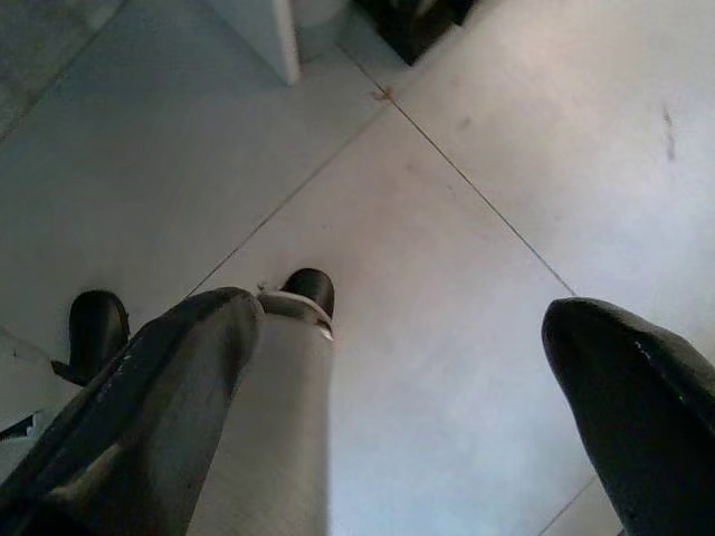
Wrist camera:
(1) Depth of the tiled floor located at (469, 201) from the viewer?
Solution: 0.619 meters.
(2) What's the z-distance of the spot at (321, 260) from the camera?
Solution: 0.610 meters.
(3) please estimate depth for the spot at (533, 89)
Solution: 0.620 meters.
(4) What's the depth to the spot at (489, 294)?
Solution: 0.625 meters.
(5) Order the spot at (186, 503) and the spot at (353, 281) by distance to the camera: which is closest?
Solution: The spot at (186, 503).
(6) How much more depth does the spot at (668, 153) have than the spot at (199, 457)?
Solution: 0.564 meters.
(7) Measure the spot at (489, 294) to the tiled floor located at (469, 201), straight line.
Solution: 0.132 meters.
